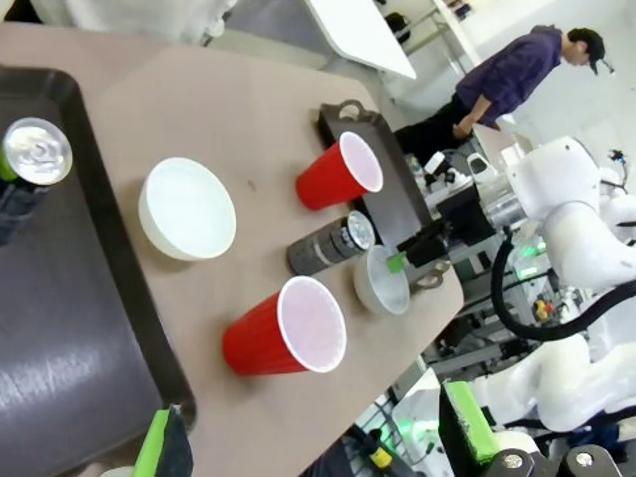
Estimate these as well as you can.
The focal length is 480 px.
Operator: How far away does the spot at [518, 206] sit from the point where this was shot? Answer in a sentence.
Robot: The spot at [518, 206] appears at a camera distance of 0.596 meters.
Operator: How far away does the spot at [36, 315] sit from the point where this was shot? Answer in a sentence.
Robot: The spot at [36, 315] appears at a camera distance of 0.355 meters.
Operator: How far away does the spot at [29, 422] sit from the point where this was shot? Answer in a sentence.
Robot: The spot at [29, 422] appears at a camera distance of 0.310 meters.
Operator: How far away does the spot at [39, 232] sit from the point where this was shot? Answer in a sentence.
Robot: The spot at [39, 232] appears at a camera distance of 0.391 meters.
